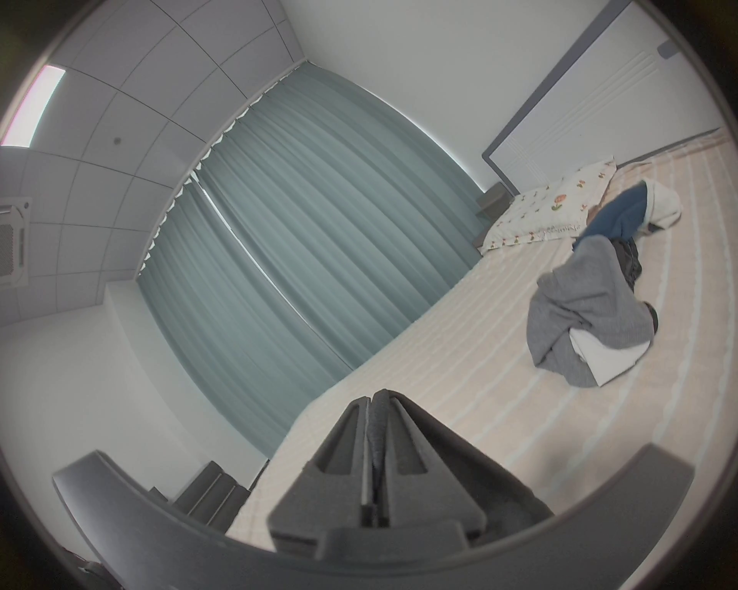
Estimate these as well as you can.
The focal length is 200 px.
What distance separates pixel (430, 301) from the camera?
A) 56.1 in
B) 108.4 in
A

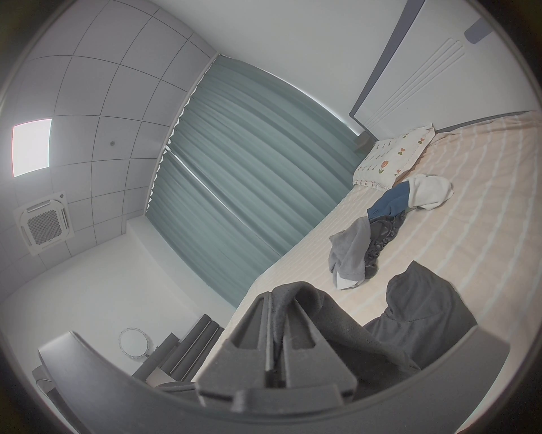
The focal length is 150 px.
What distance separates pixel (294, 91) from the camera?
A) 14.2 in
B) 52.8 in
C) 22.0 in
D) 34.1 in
B

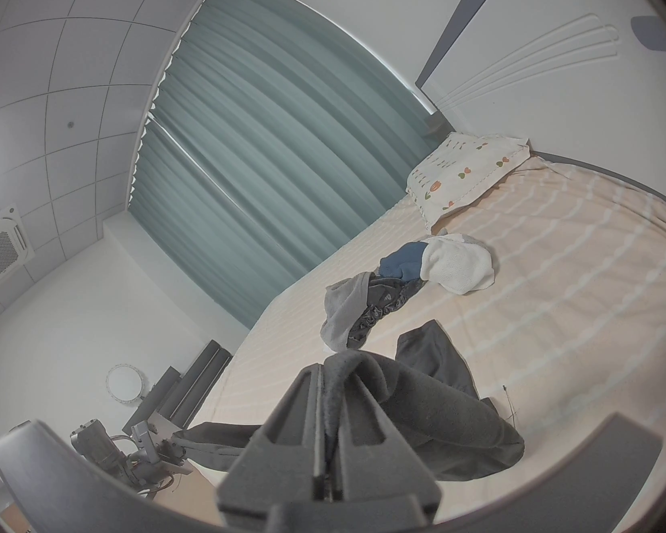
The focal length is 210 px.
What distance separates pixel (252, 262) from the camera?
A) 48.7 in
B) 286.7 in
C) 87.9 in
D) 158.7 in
C

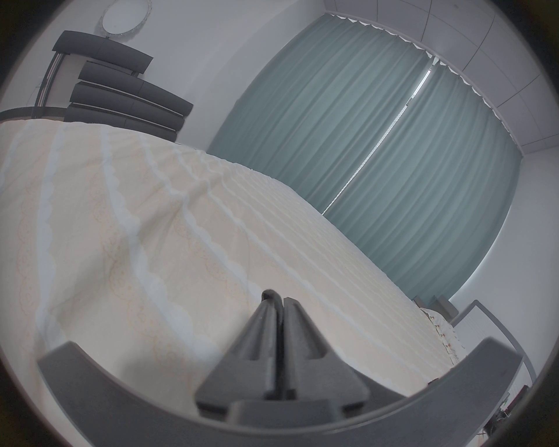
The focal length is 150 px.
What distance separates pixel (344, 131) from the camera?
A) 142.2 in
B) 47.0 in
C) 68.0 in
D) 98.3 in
B

